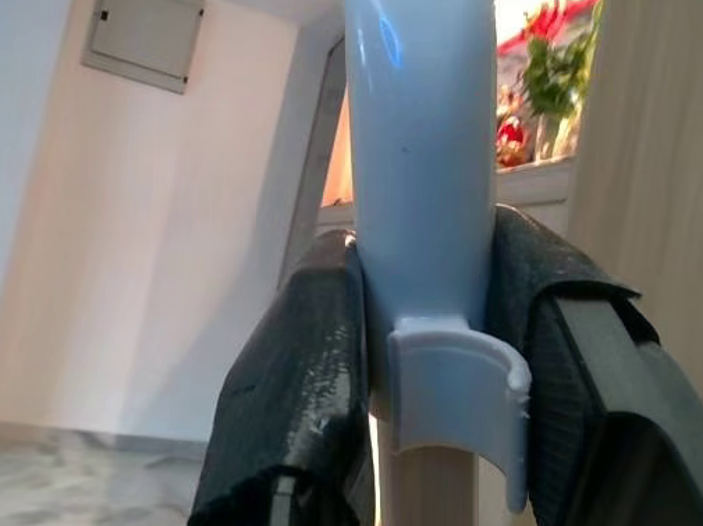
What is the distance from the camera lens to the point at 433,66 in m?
0.07

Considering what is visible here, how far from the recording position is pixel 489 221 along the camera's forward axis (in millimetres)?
79

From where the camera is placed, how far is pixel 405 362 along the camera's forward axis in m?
0.08

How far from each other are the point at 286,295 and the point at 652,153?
95.2cm

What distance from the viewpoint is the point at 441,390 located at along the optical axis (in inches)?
2.98

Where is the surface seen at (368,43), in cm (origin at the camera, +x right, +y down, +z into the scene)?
(0.2, -2.9, 7.3)

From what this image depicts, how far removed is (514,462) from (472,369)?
0.01m

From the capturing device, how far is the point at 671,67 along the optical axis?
865 mm

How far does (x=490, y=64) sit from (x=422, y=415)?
48 mm

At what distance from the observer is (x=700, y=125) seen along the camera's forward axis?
2.895 feet

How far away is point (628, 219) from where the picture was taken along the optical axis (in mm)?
897

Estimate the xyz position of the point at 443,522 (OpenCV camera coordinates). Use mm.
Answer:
(16, 45, 99)

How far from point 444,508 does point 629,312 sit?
0.05m

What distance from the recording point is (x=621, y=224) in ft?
2.93

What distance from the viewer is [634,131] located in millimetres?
873

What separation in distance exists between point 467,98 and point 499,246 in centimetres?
2.1

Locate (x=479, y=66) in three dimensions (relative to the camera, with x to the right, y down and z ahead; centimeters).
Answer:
(1.7, -2.6, 7.3)
